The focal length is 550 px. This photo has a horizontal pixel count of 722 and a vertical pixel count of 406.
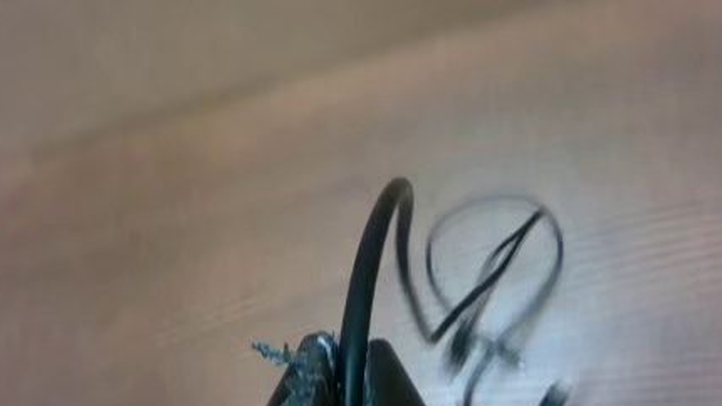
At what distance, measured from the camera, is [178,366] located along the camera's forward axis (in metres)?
0.586

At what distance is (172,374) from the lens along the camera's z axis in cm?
58.5

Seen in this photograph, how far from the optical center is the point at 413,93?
0.607 meters

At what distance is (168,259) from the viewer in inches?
25.02

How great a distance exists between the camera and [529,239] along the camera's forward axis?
51.7 cm

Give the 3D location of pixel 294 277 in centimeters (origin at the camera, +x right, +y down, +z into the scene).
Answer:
(-6.9, 7.7, 57.9)

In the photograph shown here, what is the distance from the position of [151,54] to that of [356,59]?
0.771ft

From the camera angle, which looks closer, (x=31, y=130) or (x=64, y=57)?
(x=64, y=57)

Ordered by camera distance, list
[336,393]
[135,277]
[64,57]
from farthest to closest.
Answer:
[135,277]
[64,57]
[336,393]

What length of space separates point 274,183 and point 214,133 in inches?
4.68

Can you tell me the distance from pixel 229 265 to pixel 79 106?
29.0 centimetres

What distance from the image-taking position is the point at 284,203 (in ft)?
2.006

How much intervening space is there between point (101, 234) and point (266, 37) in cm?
32.2

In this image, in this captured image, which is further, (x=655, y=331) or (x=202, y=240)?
(x=202, y=240)

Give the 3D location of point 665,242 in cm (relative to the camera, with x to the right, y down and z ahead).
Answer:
(26.8, 3.4, 48.1)

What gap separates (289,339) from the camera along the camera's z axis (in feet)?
1.834

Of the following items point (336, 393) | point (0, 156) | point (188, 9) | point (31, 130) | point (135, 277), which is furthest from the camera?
point (0, 156)

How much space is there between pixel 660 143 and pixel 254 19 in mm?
425

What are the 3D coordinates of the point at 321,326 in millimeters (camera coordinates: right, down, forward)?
(-39, 122, 554)

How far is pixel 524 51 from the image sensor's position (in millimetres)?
582

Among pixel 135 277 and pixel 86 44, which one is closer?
pixel 86 44

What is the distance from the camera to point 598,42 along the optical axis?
1.835 ft

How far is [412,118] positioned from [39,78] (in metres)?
0.434
